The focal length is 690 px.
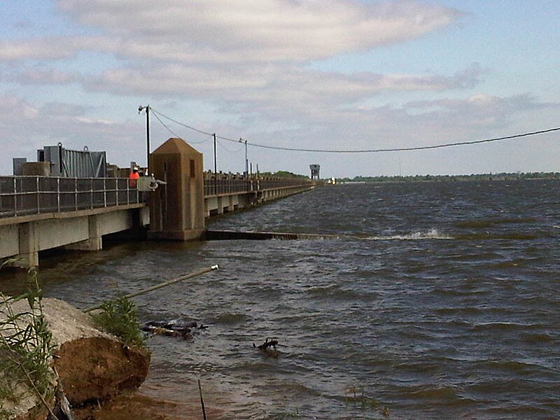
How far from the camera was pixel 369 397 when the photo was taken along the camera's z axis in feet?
28.7

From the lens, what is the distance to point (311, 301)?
1551 cm

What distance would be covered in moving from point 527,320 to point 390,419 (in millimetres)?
6570

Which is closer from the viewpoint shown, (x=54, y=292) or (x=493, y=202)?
(x=54, y=292)

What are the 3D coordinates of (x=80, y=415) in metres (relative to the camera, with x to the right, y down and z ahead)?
(-2.01, 2.07, 6.95)

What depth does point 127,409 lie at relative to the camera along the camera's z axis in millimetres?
7438

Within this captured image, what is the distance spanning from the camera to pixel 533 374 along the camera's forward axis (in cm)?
992

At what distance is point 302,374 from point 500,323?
5227mm

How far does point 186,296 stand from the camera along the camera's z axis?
51.5 ft

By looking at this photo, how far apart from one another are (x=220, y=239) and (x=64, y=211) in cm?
967

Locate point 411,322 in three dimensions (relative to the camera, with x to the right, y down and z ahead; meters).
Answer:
(2.52, 2.15, 13.25)

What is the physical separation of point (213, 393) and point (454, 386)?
323 centimetres

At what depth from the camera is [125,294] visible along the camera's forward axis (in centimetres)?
1554

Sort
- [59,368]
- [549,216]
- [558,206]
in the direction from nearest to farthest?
1. [59,368]
2. [549,216]
3. [558,206]

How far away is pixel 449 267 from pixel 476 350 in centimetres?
1040

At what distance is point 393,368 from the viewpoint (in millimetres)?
10125

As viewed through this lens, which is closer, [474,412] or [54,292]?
[474,412]

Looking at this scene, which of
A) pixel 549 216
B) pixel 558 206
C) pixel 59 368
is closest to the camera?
pixel 59 368

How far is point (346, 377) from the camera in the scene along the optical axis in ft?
31.8

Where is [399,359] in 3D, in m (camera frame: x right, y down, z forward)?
(1.83, 2.29, 10.59)

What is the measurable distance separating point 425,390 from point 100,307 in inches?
172

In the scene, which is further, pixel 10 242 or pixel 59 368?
pixel 10 242

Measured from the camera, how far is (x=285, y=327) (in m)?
12.7
